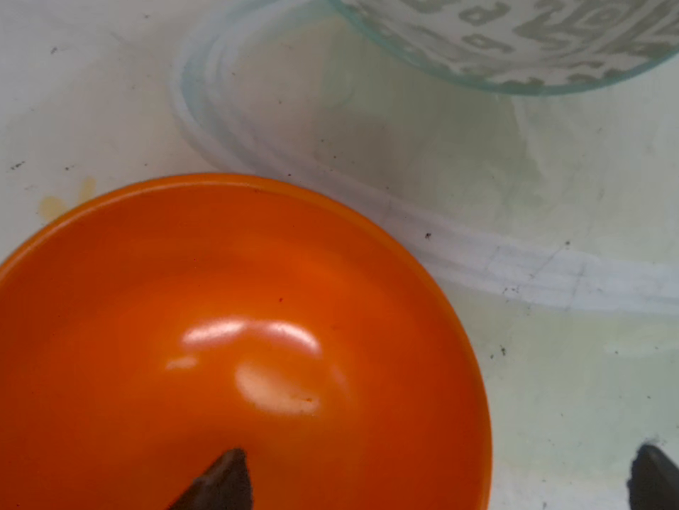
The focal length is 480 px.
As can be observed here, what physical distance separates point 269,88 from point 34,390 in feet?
0.302

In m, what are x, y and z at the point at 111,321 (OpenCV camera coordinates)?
(-0.051, 0.014, 0.128)

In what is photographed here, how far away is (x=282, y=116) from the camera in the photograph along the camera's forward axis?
0.154m

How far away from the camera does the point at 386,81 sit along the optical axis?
148 mm

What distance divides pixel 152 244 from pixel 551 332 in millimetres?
119

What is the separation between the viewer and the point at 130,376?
13.7 cm

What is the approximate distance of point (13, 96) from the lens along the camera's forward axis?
164 millimetres

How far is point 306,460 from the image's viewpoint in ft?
0.487

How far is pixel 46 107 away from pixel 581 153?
0.166m

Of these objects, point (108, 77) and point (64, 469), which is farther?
point (108, 77)

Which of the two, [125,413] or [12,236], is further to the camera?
[12,236]

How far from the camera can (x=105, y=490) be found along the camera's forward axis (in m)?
0.138

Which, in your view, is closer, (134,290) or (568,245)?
(134,290)

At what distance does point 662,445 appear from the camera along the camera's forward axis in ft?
0.499

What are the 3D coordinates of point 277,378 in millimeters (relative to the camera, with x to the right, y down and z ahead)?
(-16, 32, 145)

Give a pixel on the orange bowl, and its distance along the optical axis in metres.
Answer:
[191, 342], 0.140 metres

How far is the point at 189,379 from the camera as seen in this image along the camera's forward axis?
14.4 centimetres

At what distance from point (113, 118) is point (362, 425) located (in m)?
0.114
